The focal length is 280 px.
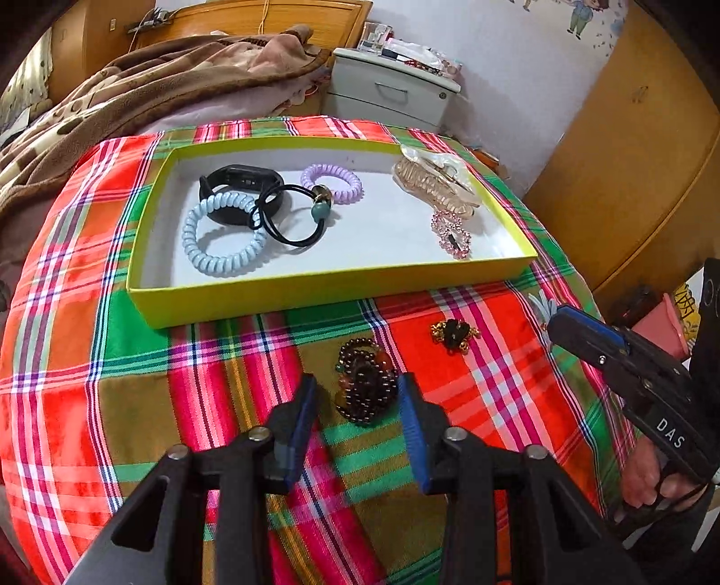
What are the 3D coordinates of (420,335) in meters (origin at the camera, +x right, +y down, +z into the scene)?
(0.038, 0.015, 0.159)

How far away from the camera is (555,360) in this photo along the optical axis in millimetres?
181

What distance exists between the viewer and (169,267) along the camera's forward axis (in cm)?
13.8

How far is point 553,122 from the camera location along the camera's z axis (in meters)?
0.833

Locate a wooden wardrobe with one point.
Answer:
[630,158]

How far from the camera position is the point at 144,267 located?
0.113 meters

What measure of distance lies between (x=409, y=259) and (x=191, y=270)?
0.468 feet

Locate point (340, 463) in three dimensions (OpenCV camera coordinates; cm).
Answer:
(-0.7, 6.9, 11.1)

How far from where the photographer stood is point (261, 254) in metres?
0.158

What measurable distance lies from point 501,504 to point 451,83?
950 millimetres

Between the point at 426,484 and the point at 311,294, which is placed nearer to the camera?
the point at 426,484

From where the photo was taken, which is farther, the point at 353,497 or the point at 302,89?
the point at 302,89

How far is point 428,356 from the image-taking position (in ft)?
0.500

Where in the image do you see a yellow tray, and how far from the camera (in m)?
(315, 293), 0.137 m

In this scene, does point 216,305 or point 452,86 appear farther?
point 452,86

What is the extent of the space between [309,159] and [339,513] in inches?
10.01

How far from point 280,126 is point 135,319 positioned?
26.6cm

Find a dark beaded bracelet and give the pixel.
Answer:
(366, 387)

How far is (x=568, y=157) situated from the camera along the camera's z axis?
0.813 m

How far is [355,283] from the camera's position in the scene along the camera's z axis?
0.460ft
